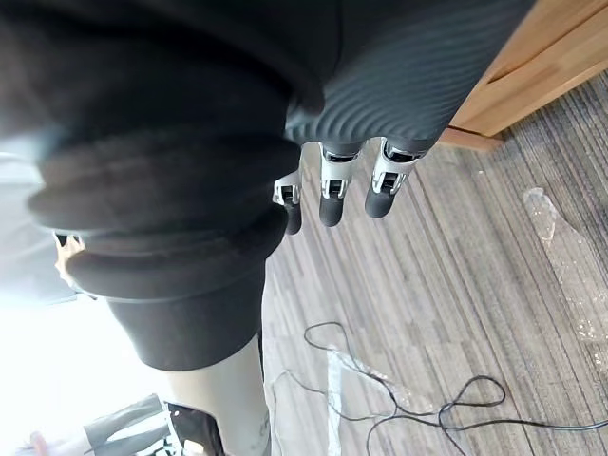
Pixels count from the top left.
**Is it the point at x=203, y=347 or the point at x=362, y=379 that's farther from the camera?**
point at x=362, y=379

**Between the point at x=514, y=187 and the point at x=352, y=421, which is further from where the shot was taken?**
point at x=352, y=421

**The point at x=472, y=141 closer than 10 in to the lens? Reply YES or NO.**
NO

